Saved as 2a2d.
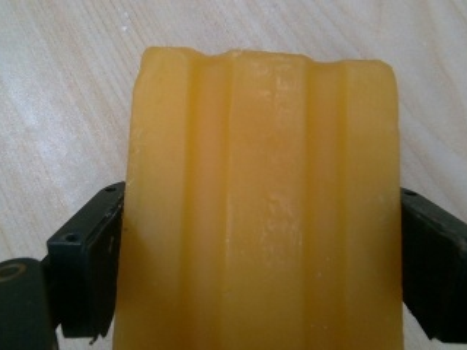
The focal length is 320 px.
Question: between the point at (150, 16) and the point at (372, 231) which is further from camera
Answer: The point at (150, 16)

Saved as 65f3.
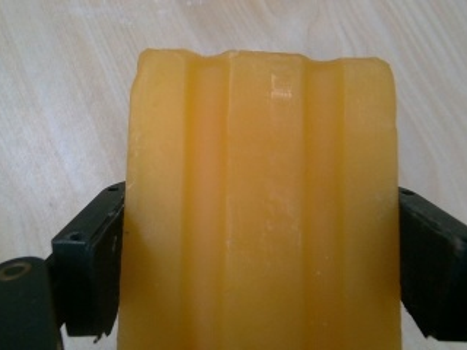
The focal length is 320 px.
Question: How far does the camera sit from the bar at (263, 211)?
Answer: About 7.2 cm

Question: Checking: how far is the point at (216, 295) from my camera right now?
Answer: About 7.1 cm

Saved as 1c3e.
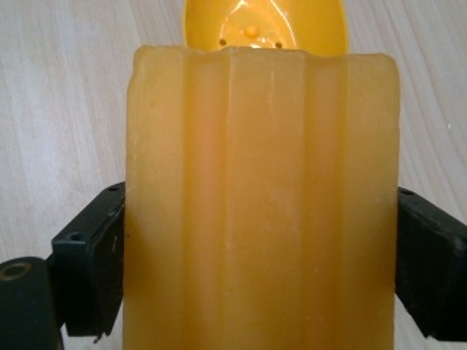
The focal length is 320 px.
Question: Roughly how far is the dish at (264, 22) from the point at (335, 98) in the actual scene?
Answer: About 12.0 cm

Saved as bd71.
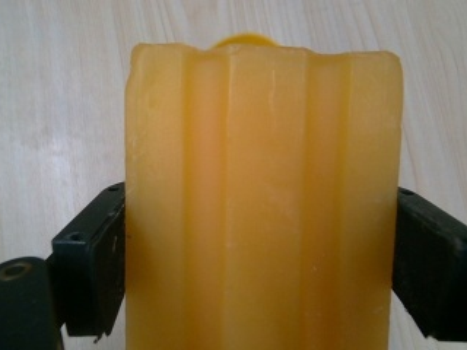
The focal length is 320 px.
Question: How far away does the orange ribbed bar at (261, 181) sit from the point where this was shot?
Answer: About 7.3 cm

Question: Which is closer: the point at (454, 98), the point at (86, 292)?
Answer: The point at (86, 292)

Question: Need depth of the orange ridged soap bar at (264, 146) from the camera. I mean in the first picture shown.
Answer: About 6.9 cm

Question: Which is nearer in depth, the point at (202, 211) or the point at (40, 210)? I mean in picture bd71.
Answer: The point at (202, 211)

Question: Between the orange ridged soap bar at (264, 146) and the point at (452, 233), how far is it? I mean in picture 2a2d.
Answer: About 4.3 cm

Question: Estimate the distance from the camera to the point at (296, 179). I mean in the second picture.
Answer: About 7.4 cm

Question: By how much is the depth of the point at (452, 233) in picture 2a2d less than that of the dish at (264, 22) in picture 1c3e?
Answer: 10.9 cm

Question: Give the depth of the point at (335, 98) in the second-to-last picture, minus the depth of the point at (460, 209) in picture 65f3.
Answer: -8.0 cm

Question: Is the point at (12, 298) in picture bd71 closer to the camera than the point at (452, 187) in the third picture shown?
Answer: Yep

